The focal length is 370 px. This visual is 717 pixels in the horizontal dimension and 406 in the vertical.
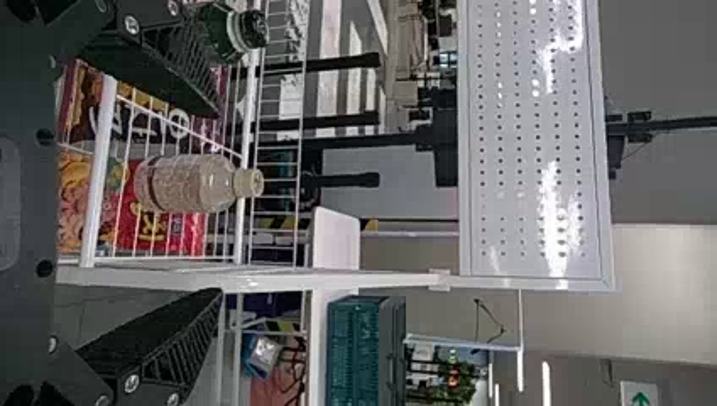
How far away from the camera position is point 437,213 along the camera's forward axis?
2170 mm

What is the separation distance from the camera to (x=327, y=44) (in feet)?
12.080

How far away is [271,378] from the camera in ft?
7.752

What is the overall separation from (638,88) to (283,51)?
291.9cm

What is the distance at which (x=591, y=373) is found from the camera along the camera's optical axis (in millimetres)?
3368

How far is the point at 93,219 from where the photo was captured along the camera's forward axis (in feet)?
1.088

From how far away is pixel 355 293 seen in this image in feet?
5.494

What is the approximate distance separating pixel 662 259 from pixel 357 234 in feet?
5.146

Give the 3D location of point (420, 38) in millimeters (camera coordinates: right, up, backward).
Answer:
(1156, 3361, -7525)

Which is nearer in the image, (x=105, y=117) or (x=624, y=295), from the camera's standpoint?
(x=105, y=117)

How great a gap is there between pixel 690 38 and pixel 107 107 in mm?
4153

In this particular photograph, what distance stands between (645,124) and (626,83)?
7.638ft

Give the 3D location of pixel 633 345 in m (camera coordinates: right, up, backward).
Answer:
(1.377, -0.739, -1.860)

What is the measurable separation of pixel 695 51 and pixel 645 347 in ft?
8.575

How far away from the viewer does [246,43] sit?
0.371 m

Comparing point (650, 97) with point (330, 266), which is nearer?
point (330, 266)

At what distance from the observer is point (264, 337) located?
2141mm

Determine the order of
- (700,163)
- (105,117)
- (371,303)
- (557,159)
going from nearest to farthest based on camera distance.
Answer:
1. (105,117)
2. (557,159)
3. (371,303)
4. (700,163)

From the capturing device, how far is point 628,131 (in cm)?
125.7

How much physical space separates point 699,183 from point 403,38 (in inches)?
230.04

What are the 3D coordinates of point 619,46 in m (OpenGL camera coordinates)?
(2.201, 1.334, -3.130)

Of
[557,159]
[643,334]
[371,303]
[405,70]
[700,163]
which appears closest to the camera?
[557,159]

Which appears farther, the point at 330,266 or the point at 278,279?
the point at 330,266
